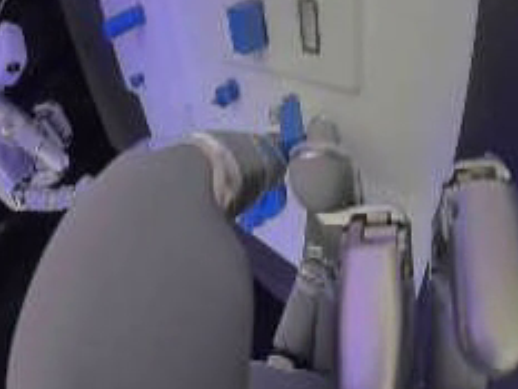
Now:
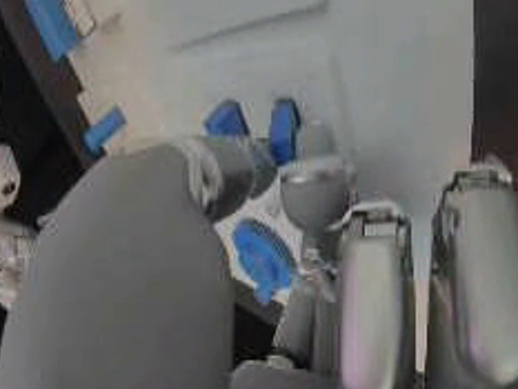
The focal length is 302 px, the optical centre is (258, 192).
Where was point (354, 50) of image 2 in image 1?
out of view
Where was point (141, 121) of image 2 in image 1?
[160, 19]
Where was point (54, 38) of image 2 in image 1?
out of view
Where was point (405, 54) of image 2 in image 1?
out of view
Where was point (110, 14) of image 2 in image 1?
out of view
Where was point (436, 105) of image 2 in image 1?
[443, 29]
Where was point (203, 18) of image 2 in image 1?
out of view
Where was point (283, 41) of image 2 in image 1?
out of view
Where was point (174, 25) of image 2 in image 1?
out of view
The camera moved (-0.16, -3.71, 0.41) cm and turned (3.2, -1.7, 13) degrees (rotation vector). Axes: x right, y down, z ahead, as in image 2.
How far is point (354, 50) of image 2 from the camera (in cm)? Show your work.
Match in image 1: out of view, so can't triangulate
Depth by eye ~ 10.7 cm
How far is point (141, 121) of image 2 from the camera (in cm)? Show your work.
Match in image 1: (160, 19)
Lens distortion: too large to triangulate
Depth by eye ~ 25.2 cm
